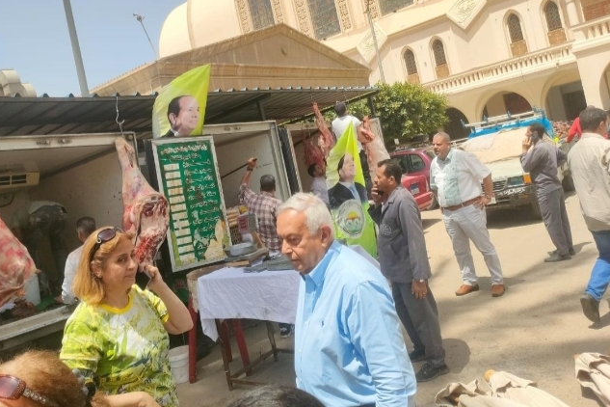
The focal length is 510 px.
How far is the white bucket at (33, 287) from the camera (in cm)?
597.7
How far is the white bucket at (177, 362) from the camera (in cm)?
523.8
